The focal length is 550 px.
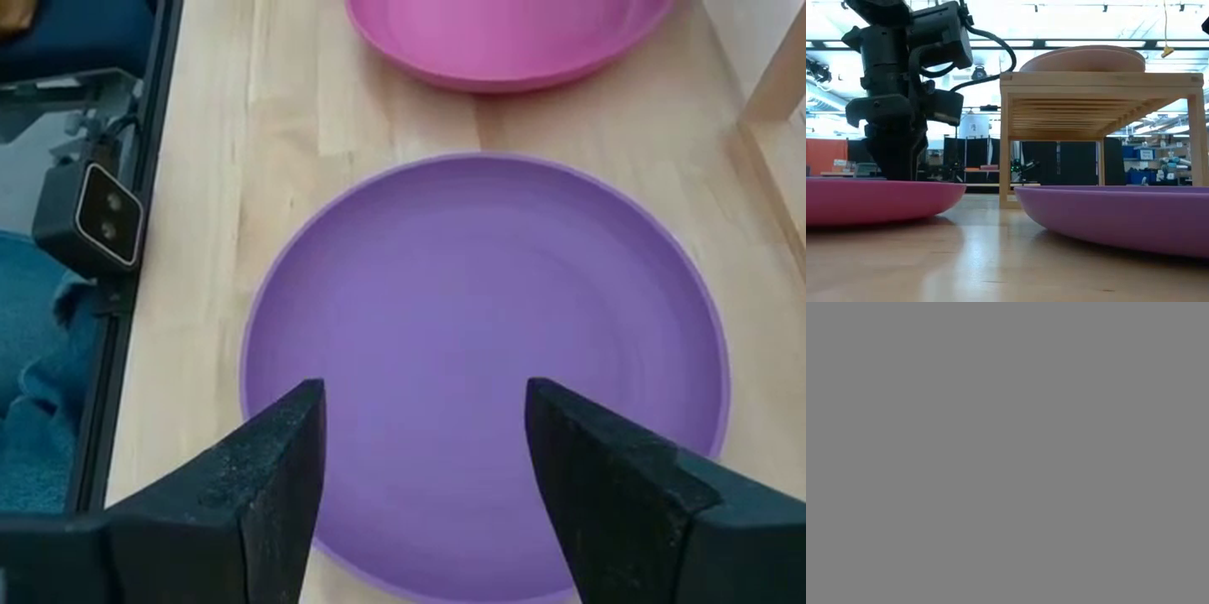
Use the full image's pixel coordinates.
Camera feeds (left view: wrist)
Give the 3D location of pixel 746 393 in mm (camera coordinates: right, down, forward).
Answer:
(143, 38, 233)

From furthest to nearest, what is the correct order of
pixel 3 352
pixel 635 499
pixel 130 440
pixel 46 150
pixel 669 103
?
1. pixel 46 150
2. pixel 3 352
3. pixel 669 103
4. pixel 130 440
5. pixel 635 499

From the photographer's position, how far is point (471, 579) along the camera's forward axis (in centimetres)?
20.0

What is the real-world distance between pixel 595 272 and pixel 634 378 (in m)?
0.051

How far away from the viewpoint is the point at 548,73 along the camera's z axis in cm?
29.0

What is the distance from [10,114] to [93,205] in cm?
90.6

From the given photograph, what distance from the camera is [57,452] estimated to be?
0.290 meters

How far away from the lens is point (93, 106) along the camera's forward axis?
3.225ft

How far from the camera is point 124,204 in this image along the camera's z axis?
28.6 centimetres

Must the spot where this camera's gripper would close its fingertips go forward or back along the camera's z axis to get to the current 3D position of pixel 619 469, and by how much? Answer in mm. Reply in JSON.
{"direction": "back", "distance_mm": 36}

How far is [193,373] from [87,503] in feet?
0.248

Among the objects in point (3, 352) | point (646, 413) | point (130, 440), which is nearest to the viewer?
point (646, 413)

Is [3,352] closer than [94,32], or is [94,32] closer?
[3,352]

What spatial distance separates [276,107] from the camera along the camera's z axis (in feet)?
1.098

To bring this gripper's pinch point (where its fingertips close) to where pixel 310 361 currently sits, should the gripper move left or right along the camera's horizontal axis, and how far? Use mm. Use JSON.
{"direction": "left", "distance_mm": 49}

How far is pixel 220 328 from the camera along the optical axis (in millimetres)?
274

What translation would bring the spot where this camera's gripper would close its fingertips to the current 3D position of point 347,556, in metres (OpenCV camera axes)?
(-0.026, 0.075, 0.091)

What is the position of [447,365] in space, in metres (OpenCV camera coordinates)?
(0.020, 0.028, 0.246)

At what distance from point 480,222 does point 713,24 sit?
7.41 inches

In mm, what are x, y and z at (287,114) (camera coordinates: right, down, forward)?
(-71, -114, 331)

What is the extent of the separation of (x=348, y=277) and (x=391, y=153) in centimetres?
8.5

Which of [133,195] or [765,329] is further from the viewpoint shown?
[133,195]

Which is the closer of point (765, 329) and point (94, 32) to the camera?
point (765, 329)

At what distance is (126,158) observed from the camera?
32.5 cm

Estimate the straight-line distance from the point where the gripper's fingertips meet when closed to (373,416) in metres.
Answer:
0.135

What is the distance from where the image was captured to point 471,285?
26.1 centimetres
